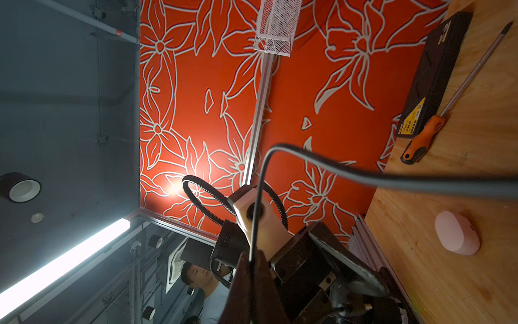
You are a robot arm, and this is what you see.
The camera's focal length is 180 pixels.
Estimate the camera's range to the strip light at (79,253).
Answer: Estimated at 60.0 cm.
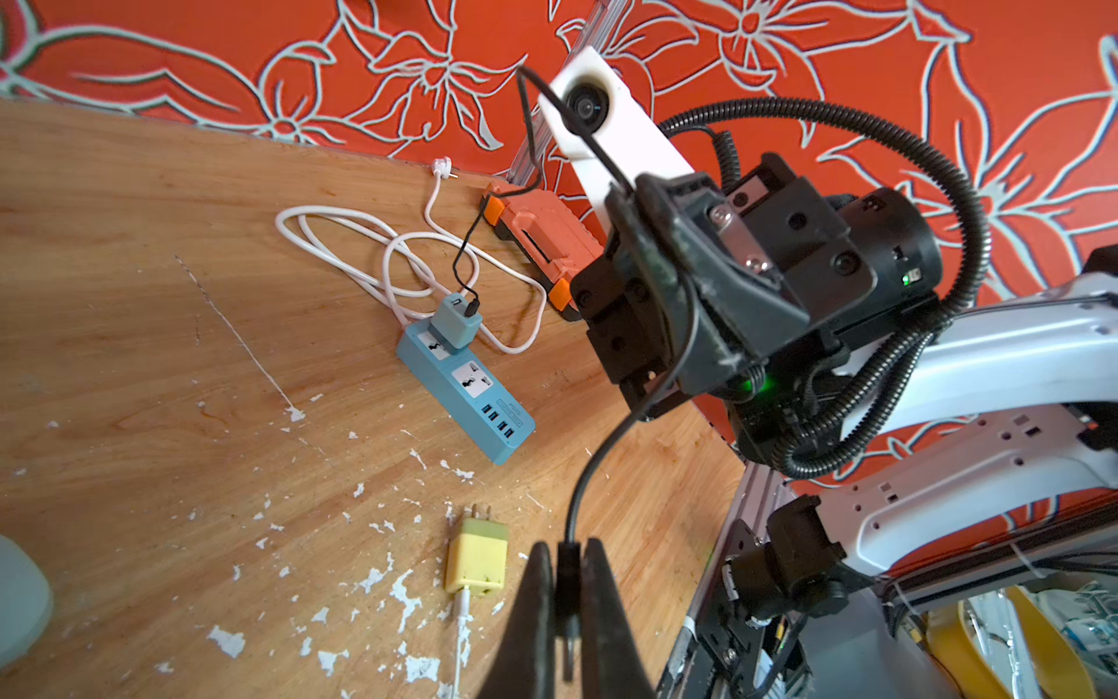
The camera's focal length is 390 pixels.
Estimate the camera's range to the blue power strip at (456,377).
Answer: Estimated at 38.9 cm.
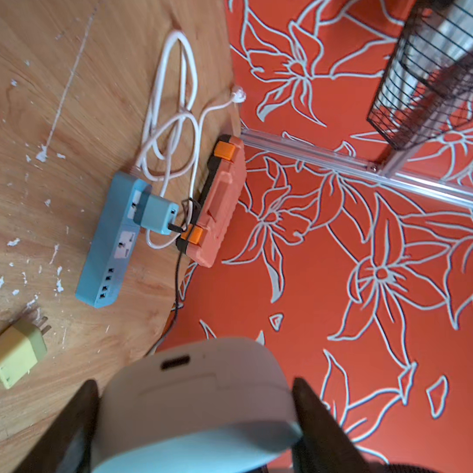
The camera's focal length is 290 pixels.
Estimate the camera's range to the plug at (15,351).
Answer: Estimated at 26.7 cm.
